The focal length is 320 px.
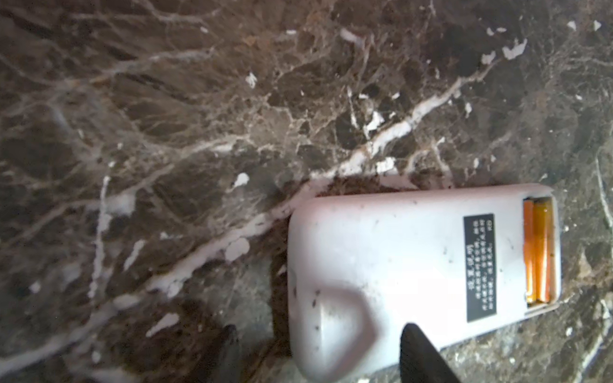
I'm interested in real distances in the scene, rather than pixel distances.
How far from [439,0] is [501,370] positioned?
16.6 cm

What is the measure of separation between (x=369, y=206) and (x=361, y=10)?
73 millimetres

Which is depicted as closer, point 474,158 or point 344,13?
point 344,13

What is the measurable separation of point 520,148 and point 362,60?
10.1cm

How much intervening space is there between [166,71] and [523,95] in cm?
17.1

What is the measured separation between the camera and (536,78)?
0.16m

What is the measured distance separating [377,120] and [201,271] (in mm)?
81

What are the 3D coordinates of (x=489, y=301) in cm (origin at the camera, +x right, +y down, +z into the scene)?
(7.2, 4.0, 12.7)

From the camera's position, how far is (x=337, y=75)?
0.12 meters

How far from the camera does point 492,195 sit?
0.424 feet

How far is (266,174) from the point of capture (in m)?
0.11

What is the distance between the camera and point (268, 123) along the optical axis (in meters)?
0.11

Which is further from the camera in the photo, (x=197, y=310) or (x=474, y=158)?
(x=474, y=158)

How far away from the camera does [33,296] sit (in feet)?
0.28

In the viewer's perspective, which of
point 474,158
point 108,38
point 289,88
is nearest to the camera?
point 108,38

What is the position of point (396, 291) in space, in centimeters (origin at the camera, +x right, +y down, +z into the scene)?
(3.0, 3.1, 10.9)

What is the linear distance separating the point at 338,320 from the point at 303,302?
0.01 metres

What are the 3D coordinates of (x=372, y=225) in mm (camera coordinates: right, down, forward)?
(21, 10, 105)

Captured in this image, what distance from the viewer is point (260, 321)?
0.361 feet

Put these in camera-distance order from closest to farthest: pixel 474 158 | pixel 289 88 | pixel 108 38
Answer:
pixel 108 38
pixel 289 88
pixel 474 158

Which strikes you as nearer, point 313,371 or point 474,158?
point 313,371

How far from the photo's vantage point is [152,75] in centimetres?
9.4

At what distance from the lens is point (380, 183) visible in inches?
5.00
